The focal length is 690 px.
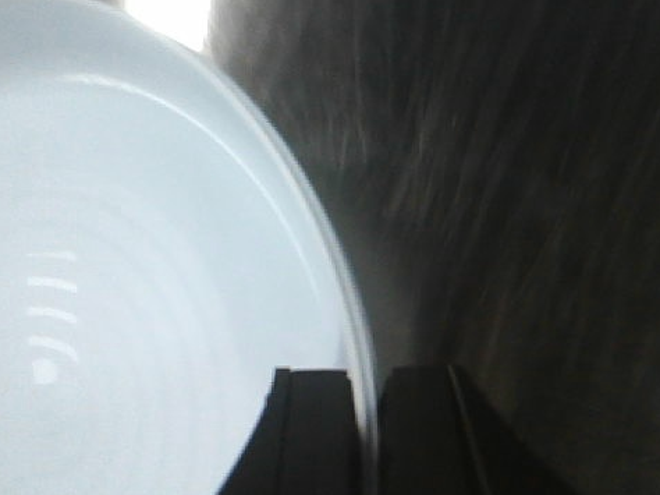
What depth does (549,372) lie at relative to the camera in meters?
0.189

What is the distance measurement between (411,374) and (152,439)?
66 millimetres

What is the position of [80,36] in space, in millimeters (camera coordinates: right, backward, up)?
(-51, -144, 43)

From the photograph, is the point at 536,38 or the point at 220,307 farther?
the point at 536,38

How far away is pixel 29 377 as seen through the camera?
0.156 meters

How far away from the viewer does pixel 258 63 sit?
224 mm

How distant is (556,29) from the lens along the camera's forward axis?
20.2 cm

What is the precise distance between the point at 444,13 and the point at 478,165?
0.050 m

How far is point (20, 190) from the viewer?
0.156 m

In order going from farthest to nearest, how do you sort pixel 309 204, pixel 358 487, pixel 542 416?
pixel 542 416 → pixel 309 204 → pixel 358 487

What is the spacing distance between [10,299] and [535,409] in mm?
134

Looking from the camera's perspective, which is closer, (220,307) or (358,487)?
(358,487)

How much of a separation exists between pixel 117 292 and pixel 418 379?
7.5 centimetres

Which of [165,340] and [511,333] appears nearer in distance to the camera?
[165,340]

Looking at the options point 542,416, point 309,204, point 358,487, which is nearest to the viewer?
point 358,487

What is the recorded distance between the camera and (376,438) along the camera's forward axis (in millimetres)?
99

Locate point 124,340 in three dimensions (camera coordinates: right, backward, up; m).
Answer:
(-0.044, -0.152, -0.020)

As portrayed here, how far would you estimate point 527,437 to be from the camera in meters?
0.188

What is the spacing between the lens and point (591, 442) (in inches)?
7.25

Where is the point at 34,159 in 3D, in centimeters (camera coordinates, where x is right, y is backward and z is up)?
(-6.4, -15.6, 1.9)

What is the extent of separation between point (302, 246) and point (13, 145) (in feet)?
0.228

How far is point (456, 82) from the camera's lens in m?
0.207

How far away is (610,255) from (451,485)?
12.6 centimetres
